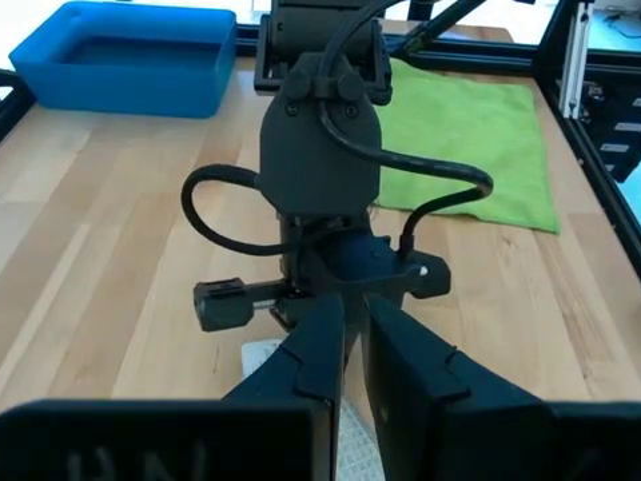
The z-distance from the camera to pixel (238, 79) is 63.4 cm.
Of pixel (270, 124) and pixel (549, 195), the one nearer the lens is pixel (270, 124).
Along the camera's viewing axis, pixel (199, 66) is 64.3 cm out.
